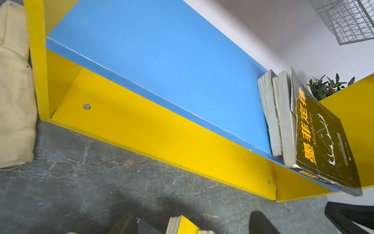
Query: Work out which of the black book near (320, 137) and pixel (7, 72) is closer to the camera.
Result: Pixel (7, 72) is closer.
Query: Does pixel (285, 58) or pixel (174, 62) sit farther from the camera?
Result: Pixel (285, 58) is deeper.
Query: I need the actual distance from the black book near (320, 137) to pixel (142, 21), not the on-screen one. No need to be exact.
Result: Straight line: 31 cm.
Query: Kindly provide the distance between pixel (174, 62) and pixel (220, 57). No need to be exact.
Result: Just about 10 cm.
Query: Give me the range from the camera to pixel (68, 165). No need to be exact.
Result: Approximately 23 cm.
Query: How far does pixel (36, 59) sit from pixel (285, 58)? No need to be exact.
Result: Best guess: 63 cm.
